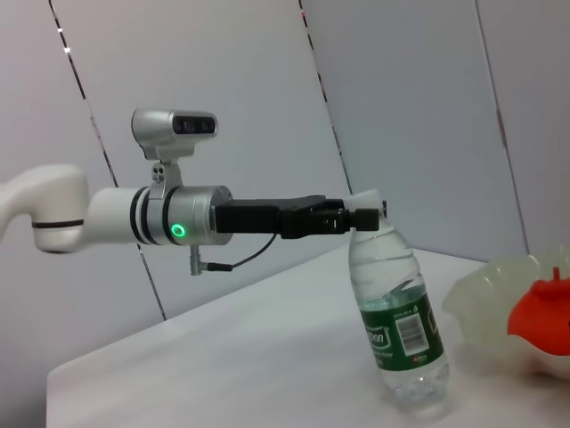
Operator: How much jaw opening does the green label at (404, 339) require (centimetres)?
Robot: Something like 6 cm.
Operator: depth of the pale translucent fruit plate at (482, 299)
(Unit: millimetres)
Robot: The pale translucent fruit plate at (482, 299) sits about 570 mm away.
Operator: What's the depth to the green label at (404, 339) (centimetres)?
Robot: The camera is 45 cm from the green label at (404, 339).
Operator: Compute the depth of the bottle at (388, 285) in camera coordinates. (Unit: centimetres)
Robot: Approximately 45 cm.
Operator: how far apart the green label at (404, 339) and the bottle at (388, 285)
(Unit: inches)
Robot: They're about 2 in apart.
